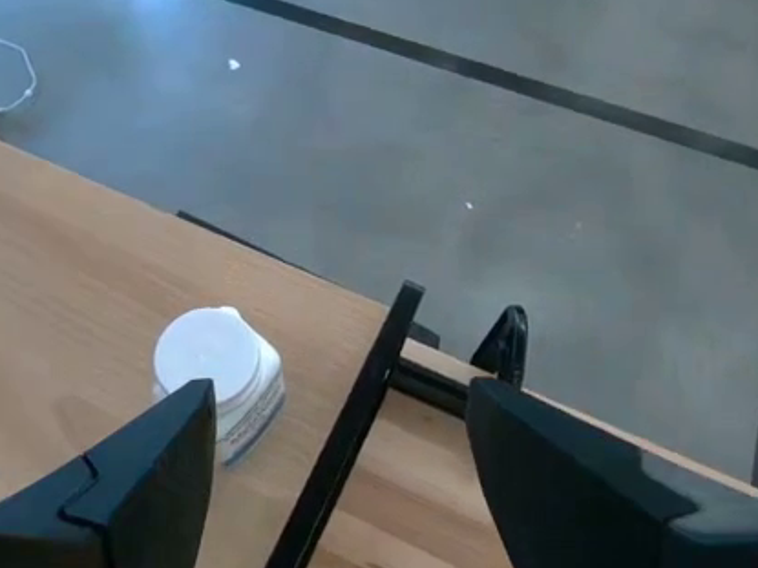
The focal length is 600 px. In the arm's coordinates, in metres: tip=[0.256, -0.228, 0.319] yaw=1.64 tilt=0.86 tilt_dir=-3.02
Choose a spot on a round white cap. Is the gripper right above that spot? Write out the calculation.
Round white cap: pixel (207, 344)
Going straight down, the gripper lands at: (334, 565)
Offset right in the image ~ -0.049 m
Offset up in the image ~ 0.057 m
Image right, in the arm's axes = (cos(yaw), sin(yaw)) = (cos(1.64), sin(1.64)) = (-0.069, 0.998)
Image up, in the arm's axes = (-sin(yaw), cos(yaw)) = (-0.998, -0.069)
Move = offset right * image right + offset up * image up = -0.049 * (-0.069, 0.998) + 0.057 * (-0.998, -0.069) = (-0.054, -0.053) m
Target = tip + move = (0.256, -0.228) + (-0.054, -0.053) = (0.202, -0.281) m
Length of the move = sqrt((-0.054)**2 + (-0.053)**2) = 0.076 m
Lined up (within 0.02 m)? 0.076 >= 0.02, so no
